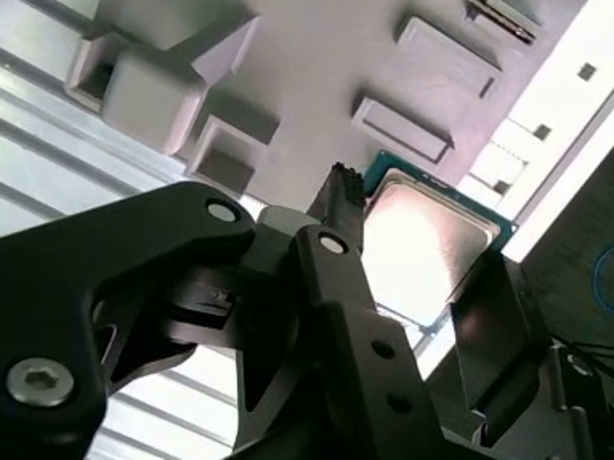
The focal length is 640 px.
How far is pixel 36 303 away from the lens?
78 millimetres

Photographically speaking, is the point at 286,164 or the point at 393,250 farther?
the point at 286,164

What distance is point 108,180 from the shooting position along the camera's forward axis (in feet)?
1.332

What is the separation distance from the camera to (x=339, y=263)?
10.9 cm

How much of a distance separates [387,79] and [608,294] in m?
1.184

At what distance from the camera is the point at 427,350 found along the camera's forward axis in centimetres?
42.7

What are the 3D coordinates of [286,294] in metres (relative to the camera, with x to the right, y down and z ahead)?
(-0.003, 0.011, 0.111)

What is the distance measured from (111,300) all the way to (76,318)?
0.43 inches

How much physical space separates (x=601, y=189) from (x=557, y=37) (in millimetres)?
1014

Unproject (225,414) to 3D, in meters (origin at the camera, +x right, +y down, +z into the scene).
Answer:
(-0.061, 0.140, 0.480)

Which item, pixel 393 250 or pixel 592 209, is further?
pixel 592 209

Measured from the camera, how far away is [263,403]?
0.105 metres

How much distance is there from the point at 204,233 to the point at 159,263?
0.011 metres

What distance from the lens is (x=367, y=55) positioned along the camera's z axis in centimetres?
34.8

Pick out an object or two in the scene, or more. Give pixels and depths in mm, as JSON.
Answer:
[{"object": "cpu", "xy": [428, 239], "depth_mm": 158}, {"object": "grey moulded fixture tray", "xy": [326, 16], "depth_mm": 342}]

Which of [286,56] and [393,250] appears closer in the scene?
[393,250]

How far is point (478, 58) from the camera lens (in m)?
0.332

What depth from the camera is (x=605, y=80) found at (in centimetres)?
34.5
